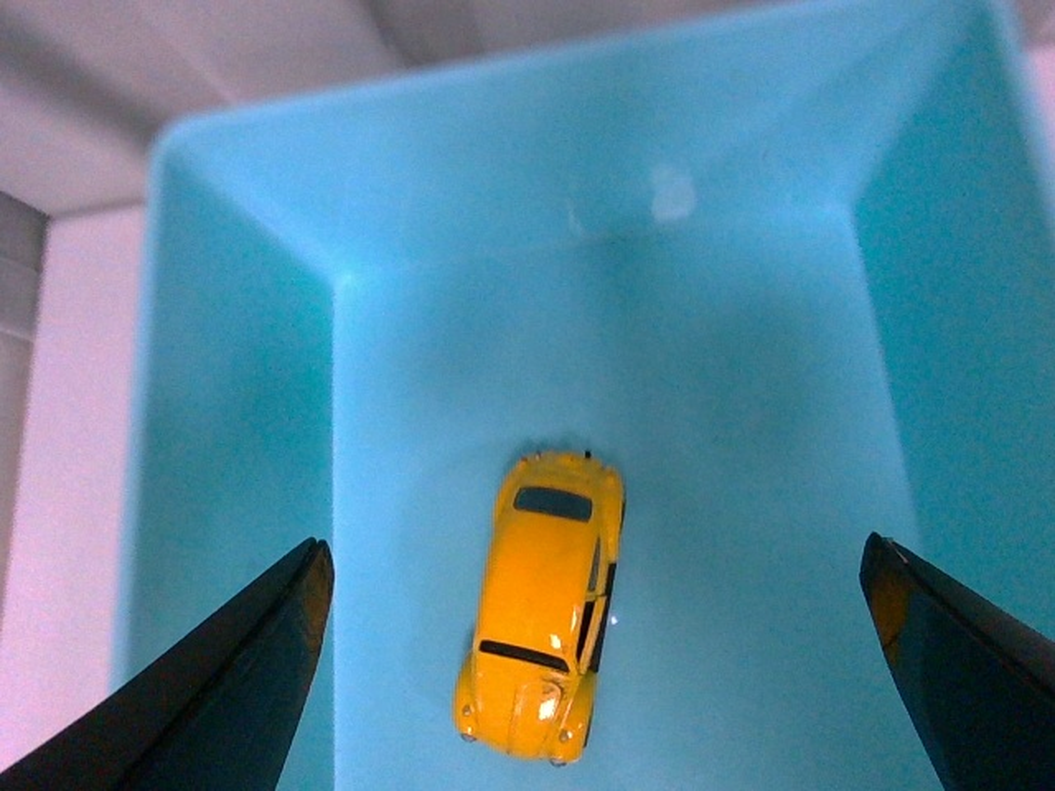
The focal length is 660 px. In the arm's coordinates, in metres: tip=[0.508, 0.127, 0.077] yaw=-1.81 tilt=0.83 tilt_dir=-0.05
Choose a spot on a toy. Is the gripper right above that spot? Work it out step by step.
Toy: at (543, 625)
Where the gripper would land: (621, 574)
Offset right in the picture ≈ -0.023 m
Offset up in the picture ≈ -0.016 m
Picture right, in the arm's axes = (cos(yaw), sin(yaw)) = (cos(-1.81), sin(-1.81)) = (-0.237, -0.972)
Picture up, in the arm's axes = (-sin(yaw), cos(yaw)) = (0.972, -0.237)
Move = offset right · picture right + offset up · picture up = -0.023 · (-0.237, -0.972) + (-0.016) · (0.972, -0.237) = (-0.010, 0.026) m
Goal = tip + move = (0.508, 0.127) + (-0.010, 0.026) = (0.498, 0.153) m
Distance to move = √((-0.010)² + 0.026²) = 0.028 m
Lined up (within 0.02 m)? 0.028 ≥ 0.02, so no
